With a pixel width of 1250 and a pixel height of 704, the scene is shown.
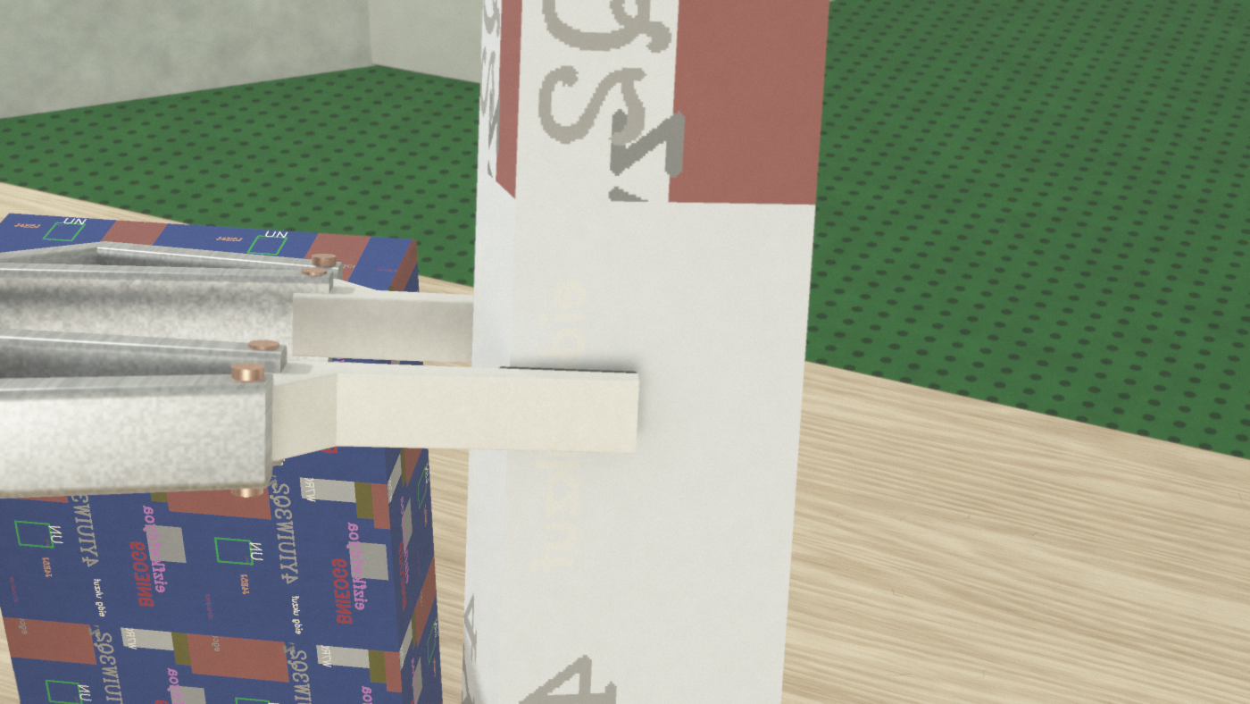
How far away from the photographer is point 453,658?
24.33 inches

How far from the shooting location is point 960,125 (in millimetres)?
2938

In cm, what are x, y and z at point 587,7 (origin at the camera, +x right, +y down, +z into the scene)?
(-0.5, -5.0, 28.2)

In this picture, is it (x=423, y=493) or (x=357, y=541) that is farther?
(x=423, y=493)

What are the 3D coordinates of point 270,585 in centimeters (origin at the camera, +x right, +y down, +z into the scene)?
(-8.7, 5.7, 47.4)

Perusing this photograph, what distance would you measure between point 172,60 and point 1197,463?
2.51 m

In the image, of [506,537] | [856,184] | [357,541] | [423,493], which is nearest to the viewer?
[506,537]

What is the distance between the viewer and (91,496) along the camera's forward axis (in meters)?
0.47

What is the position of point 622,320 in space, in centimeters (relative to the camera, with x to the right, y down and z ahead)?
(0.0, -0.5, 29.3)

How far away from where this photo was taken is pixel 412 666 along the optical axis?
0.50 metres

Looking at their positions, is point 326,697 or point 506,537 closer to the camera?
point 506,537

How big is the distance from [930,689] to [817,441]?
142 mm

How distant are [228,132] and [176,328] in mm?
2638

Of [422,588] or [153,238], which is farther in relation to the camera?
[422,588]

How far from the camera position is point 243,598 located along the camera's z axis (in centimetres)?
47.8

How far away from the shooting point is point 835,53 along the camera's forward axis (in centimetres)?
318.2

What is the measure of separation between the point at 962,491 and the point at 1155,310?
184.4 centimetres

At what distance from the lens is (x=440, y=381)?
0.28m

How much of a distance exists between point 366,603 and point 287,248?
8.8 cm

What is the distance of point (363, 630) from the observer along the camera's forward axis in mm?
478

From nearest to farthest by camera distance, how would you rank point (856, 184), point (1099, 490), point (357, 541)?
point (357, 541) < point (1099, 490) < point (856, 184)

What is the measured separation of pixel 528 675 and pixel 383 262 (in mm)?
174

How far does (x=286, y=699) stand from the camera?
0.49 m
